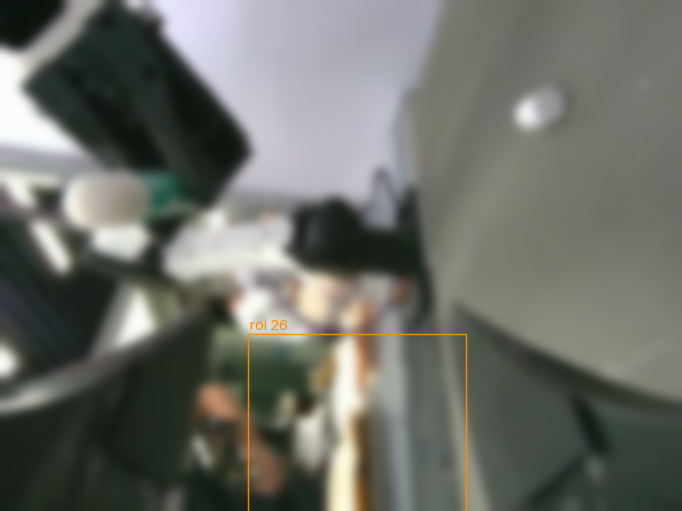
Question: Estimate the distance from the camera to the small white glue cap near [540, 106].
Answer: 25.2 centimeters

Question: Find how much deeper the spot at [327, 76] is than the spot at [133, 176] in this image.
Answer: 52.5 centimeters

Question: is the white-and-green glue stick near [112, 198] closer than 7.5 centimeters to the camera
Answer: No

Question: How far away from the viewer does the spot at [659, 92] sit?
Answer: 18.4 centimeters

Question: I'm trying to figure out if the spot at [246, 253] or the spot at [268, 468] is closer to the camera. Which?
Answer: The spot at [246, 253]

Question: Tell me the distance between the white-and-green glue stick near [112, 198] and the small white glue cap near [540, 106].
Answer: 24.1 centimeters

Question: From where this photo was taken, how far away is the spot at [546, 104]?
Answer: 25.2 centimeters

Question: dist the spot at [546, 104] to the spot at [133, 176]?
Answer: 23.4 centimeters

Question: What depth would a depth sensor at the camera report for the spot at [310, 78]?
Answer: 67.2 centimeters

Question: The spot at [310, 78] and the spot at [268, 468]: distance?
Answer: 82.2 centimeters

